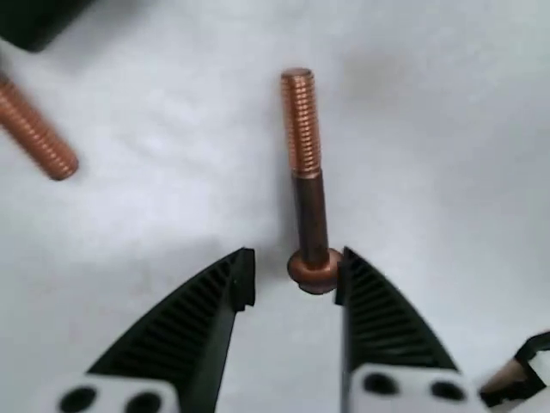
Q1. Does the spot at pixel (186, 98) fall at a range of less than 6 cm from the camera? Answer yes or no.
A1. No.

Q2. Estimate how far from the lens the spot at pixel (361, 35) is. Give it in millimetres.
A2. 110

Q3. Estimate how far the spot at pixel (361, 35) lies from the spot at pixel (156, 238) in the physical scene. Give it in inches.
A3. 3.6

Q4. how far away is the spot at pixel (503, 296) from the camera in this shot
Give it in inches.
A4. 7.4

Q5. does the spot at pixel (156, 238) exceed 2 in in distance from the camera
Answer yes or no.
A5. Yes.

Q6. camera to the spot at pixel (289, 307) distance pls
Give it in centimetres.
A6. 16.4

